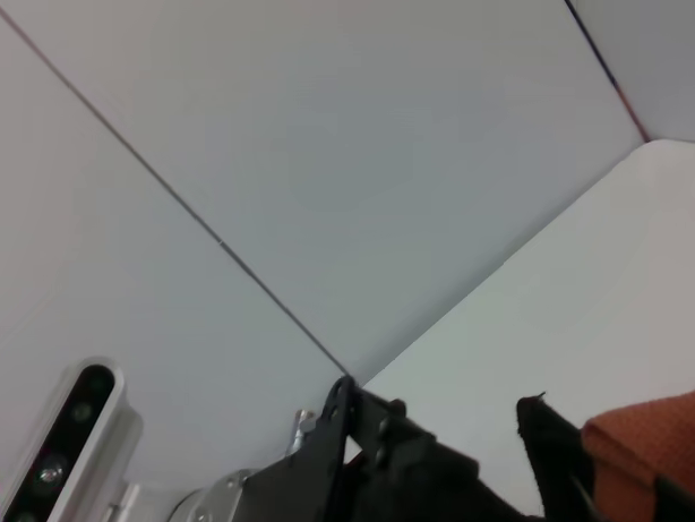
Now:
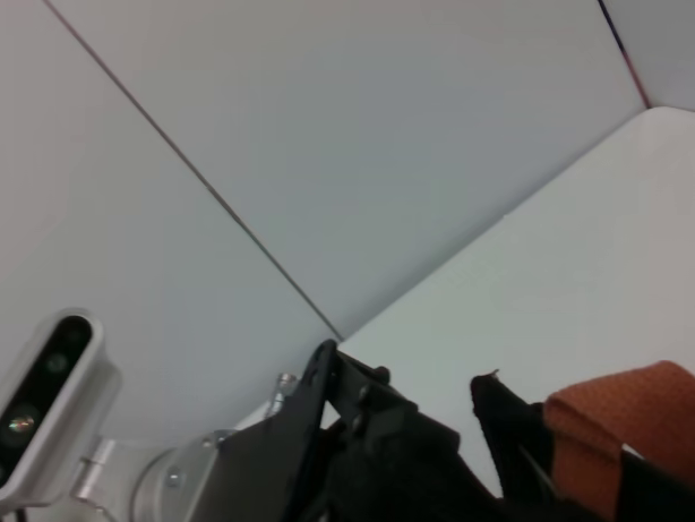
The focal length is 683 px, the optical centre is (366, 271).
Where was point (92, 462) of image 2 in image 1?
[119, 507]
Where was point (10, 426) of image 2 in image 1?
[41, 476]
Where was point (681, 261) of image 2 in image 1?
[690, 284]
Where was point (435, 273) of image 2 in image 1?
[449, 313]
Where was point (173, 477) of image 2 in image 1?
[201, 518]
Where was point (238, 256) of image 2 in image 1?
[254, 307]
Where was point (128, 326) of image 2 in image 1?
[150, 382]
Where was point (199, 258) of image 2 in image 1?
[217, 311]
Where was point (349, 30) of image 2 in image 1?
[350, 84]
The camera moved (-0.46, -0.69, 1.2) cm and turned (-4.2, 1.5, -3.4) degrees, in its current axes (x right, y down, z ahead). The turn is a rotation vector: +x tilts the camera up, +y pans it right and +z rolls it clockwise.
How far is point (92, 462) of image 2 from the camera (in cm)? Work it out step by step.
Match in image 1: (119, 507)
Lens distortion: small
Corrected for the turn = (119, 507) rotated by (4.2, -1.5, 3.4) degrees = (92, 439)
Disparity in y = 439 − 462 = -23 px
Pixels from centre = 439 − 271 = 168 px
Depth = (focal length × move down − pixels from centre × move ahead) ÷ disparity = (683 × (-0.69) − 168 × 1.2) ÷ (-23) = (-471.27 − 201.6) ÷ (-23) = -672.87 ÷ (-23) = 29.3 cm
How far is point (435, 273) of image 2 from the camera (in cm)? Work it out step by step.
Match in image 1: (449, 313)
Lens distortion: small
Corrected for the turn = (449, 313) rotated by (4.2, -1.5, 3.4) degrees = (430, 267)
Disparity in y = 267 − 273 = -6 px, too small to triangulate
Depth by eye ≈ 70.9 cm
